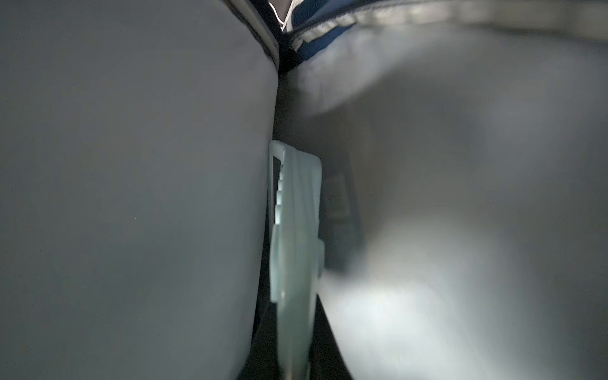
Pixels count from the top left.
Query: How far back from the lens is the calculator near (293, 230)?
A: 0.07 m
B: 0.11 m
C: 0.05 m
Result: A
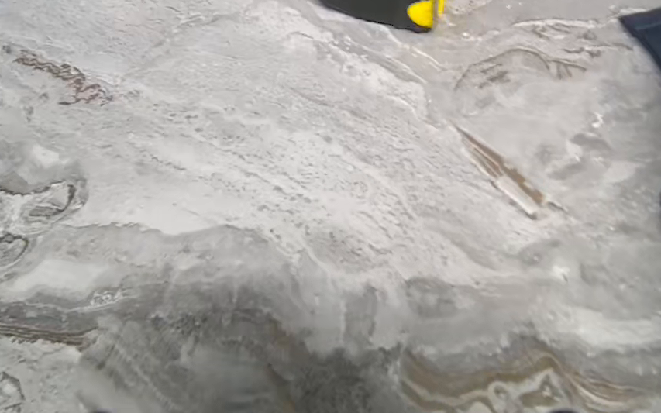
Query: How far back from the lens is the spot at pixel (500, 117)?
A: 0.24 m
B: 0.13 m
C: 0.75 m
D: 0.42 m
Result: A
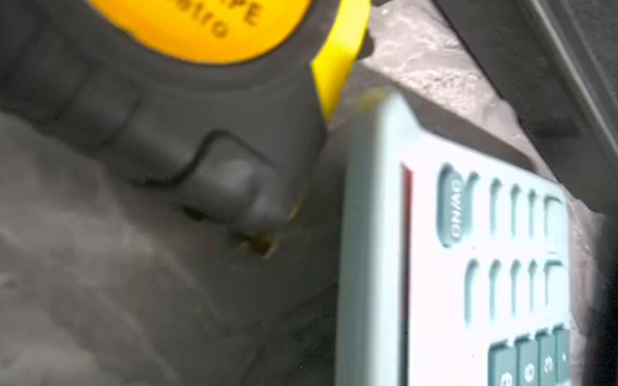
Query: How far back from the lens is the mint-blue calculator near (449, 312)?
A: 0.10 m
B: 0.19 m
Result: A
